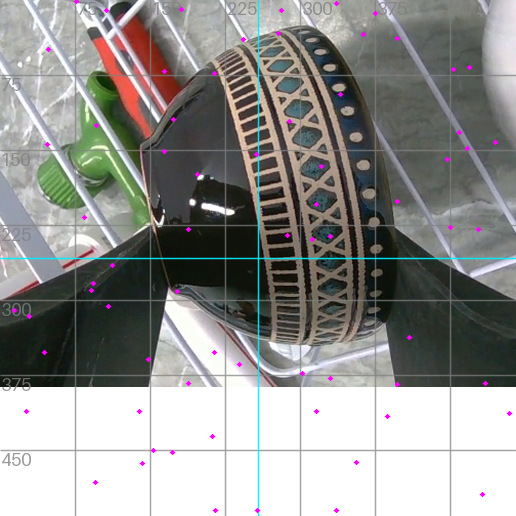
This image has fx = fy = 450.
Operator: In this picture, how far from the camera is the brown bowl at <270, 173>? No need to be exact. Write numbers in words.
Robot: Four inches
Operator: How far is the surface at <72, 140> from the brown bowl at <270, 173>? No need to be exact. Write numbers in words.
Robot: Ten inches
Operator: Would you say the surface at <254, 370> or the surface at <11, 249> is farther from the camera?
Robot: The surface at <11, 249>
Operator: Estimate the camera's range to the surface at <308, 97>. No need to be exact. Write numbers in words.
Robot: Four inches
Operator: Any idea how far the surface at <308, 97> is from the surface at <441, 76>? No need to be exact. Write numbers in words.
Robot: Four inches
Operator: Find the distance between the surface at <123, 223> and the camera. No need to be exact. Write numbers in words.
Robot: Thirteen inches
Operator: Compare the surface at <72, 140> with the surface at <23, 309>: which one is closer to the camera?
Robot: The surface at <23, 309>
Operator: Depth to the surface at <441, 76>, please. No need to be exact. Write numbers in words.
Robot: Seven inches
